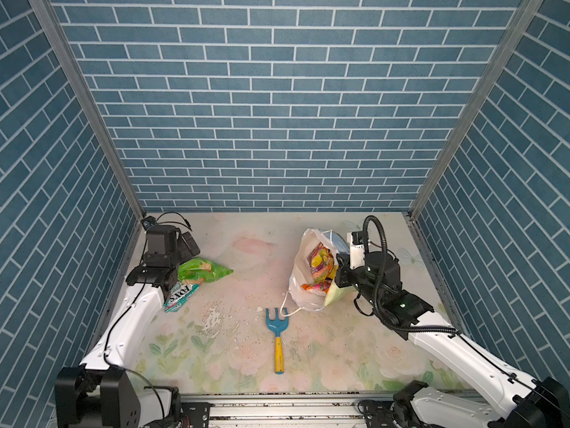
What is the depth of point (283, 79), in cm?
86.3
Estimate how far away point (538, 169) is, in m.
0.706
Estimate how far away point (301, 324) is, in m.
0.924
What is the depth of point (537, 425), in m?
0.390
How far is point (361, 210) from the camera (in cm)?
128.3
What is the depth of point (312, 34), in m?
0.775
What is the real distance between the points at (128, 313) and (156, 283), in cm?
7.9
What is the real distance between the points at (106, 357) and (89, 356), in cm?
2.6
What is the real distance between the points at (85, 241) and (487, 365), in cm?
104.8
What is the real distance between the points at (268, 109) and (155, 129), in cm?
39.4
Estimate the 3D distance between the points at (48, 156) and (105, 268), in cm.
41.8
